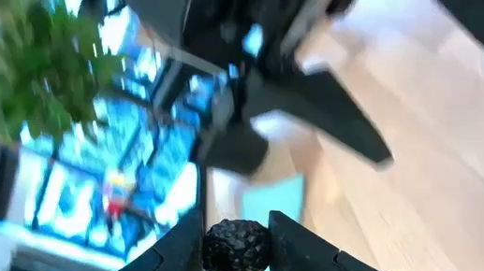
What's the distance to the dark blackberry at pixel x=237, y=241 from the camera position? (in cm) Tell me briefly.
=> The estimated depth of the dark blackberry at pixel x=237, y=241 from the camera is 9.4 cm.
